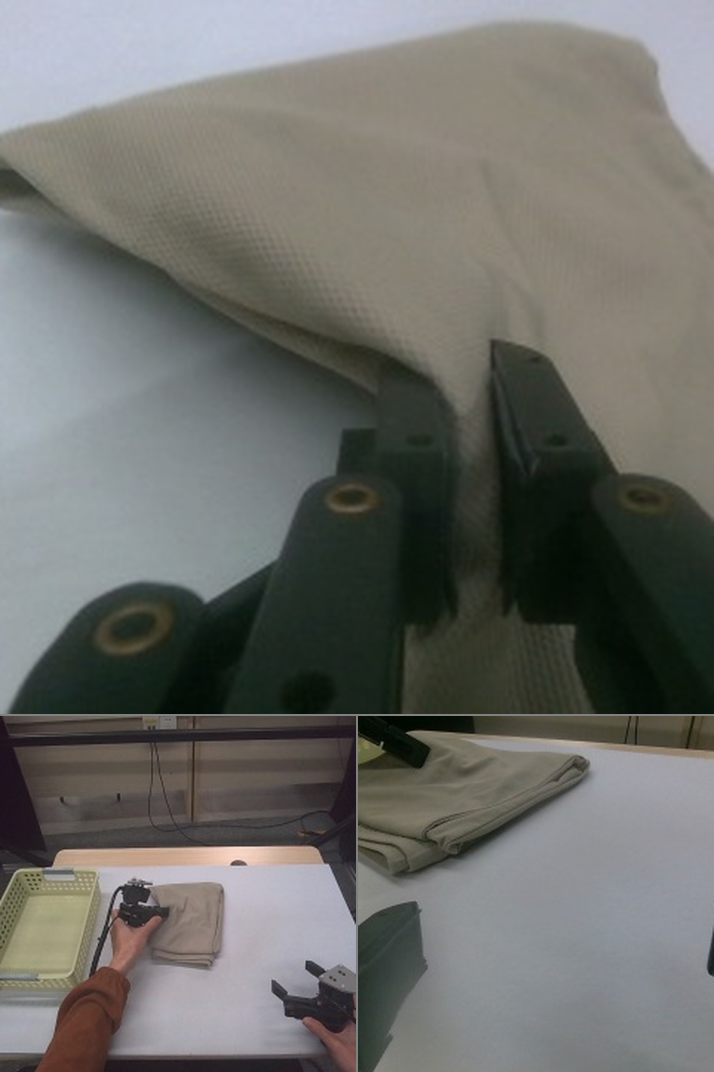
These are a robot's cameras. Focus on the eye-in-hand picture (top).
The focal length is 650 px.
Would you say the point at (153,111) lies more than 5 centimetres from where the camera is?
yes
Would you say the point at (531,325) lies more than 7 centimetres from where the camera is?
yes
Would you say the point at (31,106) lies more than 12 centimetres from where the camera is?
yes
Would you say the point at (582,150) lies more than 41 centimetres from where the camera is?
no
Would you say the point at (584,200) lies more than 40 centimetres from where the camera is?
no
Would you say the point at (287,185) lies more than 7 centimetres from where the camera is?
yes
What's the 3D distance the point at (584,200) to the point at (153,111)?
11.0 centimetres
